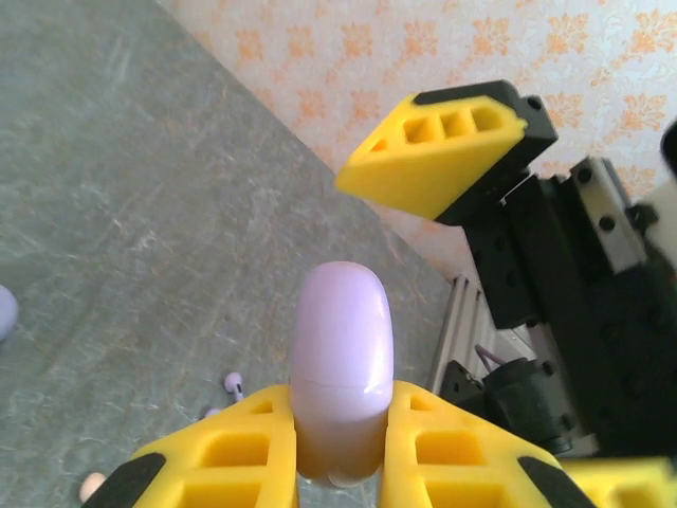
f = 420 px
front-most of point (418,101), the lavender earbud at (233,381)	point (418,101)
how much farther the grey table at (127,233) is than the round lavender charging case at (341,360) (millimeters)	302
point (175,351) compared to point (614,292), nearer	point (614,292)
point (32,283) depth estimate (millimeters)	302
